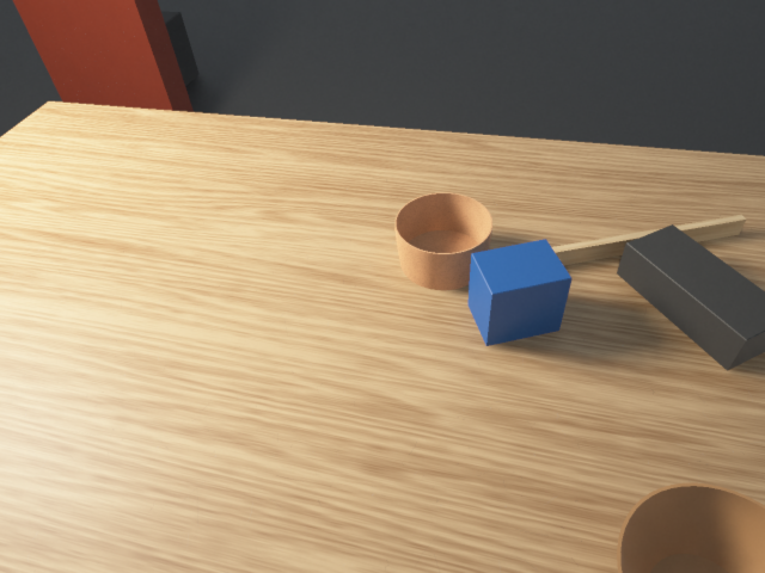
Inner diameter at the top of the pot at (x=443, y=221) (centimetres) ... 10.8
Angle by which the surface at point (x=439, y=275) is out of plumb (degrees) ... 4
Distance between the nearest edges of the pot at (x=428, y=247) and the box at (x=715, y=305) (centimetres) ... 14.6
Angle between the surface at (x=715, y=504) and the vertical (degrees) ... 25
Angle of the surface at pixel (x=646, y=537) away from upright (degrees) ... 33
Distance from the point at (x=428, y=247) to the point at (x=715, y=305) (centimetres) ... 31.3
